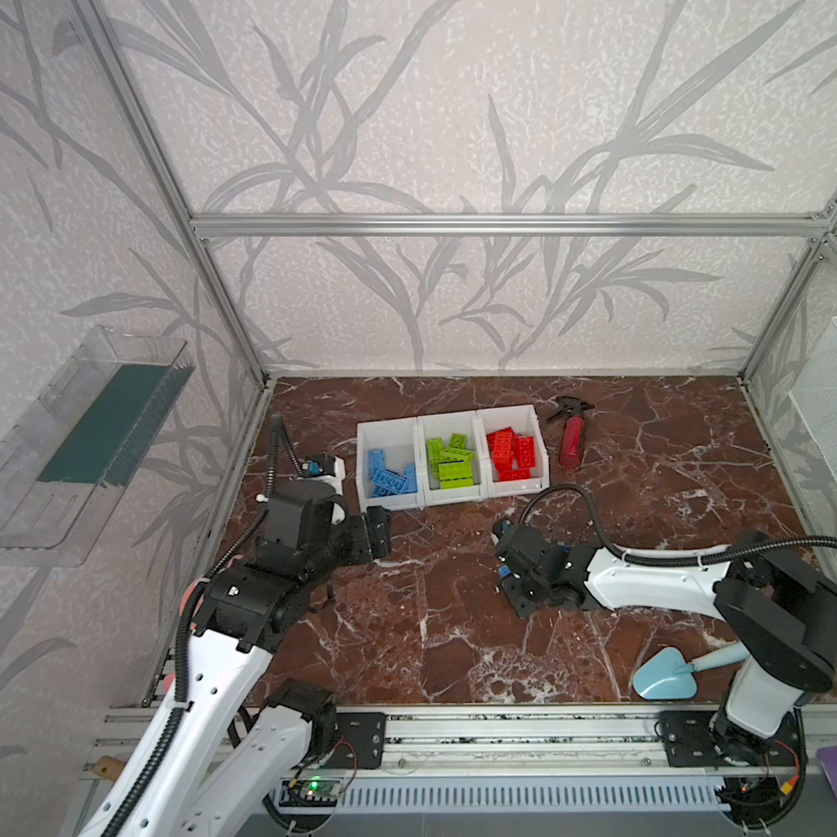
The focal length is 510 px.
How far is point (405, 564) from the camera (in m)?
0.929
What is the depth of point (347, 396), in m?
1.195
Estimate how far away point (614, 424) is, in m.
1.139
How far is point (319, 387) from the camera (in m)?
1.219
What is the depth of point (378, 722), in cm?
76.8
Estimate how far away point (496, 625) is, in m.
0.863
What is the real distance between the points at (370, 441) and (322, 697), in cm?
50.2
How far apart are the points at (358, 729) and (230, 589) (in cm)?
41.6
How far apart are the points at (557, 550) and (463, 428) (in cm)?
40.9
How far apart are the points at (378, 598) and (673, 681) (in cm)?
49.4
